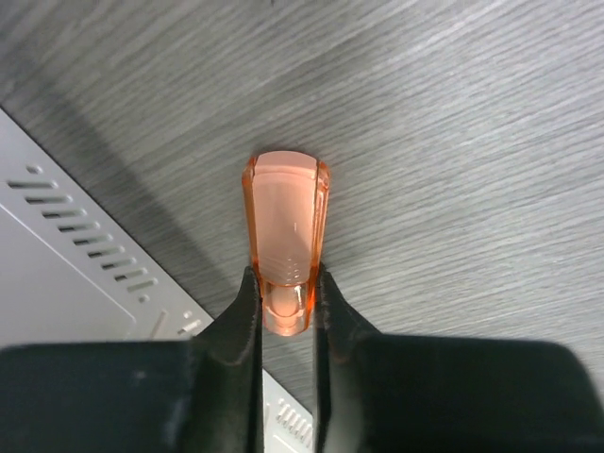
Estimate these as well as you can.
(1) Set the gripper width for the translucent orange marker: how wide is it?
[A] 3.7 centimetres [B] 2.5 centimetres
Solution: B
(2) Estimate the camera's range to the white tray.
[A] 21.6 centimetres [B] 11.8 centimetres [C] 6.5 centimetres
Solution: B
